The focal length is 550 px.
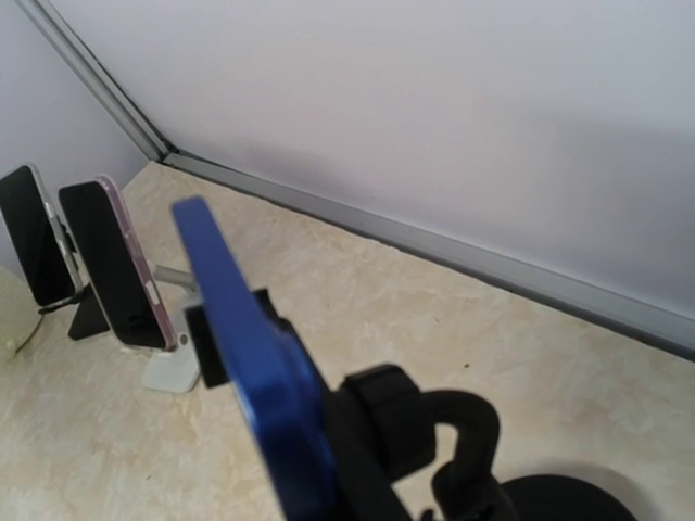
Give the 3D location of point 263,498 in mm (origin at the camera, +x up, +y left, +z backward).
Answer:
(-160, 53, -354)

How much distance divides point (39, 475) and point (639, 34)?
57.4cm

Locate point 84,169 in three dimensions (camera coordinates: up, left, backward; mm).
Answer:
(138, 391, -789)

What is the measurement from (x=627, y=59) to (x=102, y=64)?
716 millimetres

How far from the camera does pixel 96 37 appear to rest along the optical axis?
0.648 m

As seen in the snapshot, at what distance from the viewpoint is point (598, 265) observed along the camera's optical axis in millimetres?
342

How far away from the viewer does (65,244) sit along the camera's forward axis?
0.533 metres

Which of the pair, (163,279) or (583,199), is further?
(163,279)

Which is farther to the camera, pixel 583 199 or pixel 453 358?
pixel 453 358

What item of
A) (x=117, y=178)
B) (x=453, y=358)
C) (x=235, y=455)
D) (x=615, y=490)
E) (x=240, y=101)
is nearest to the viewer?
(x=615, y=490)

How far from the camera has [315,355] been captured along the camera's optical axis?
416 millimetres

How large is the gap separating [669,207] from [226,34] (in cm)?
34.8

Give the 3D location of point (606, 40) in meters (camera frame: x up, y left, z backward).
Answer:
(0.094, -0.112, -0.213)

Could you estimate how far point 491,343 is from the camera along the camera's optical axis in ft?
1.160

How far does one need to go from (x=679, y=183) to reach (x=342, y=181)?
312 millimetres

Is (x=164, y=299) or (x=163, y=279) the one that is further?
(x=164, y=299)

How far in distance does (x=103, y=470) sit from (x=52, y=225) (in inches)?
9.89

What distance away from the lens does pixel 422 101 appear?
334mm

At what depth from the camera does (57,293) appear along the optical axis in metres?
0.546

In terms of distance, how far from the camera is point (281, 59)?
0.401 metres

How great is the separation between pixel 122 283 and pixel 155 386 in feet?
0.345

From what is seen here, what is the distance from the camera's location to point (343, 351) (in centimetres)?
40.7

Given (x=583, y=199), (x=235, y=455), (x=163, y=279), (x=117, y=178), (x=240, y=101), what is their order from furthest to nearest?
(x=117, y=178) > (x=240, y=101) > (x=163, y=279) > (x=235, y=455) > (x=583, y=199)
